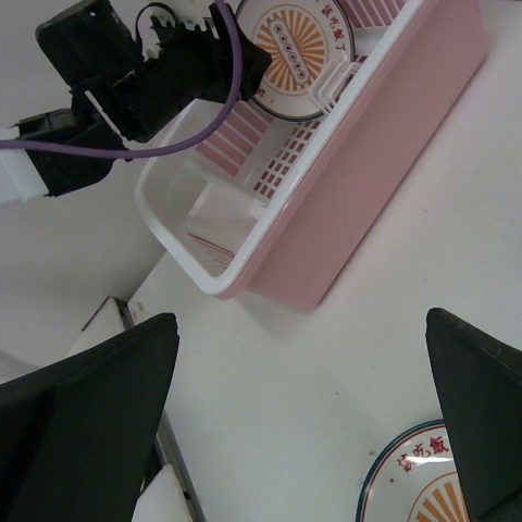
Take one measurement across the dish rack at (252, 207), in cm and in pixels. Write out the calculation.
Actual span ≈ 40.4 cm
Edge pixels: (187, 271), (482, 26)
Span in pixels = sqrt((482 - 187)^2 + (271 - 26)^2) = 383 px
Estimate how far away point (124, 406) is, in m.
0.107
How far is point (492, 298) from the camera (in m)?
0.382
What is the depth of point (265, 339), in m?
0.534
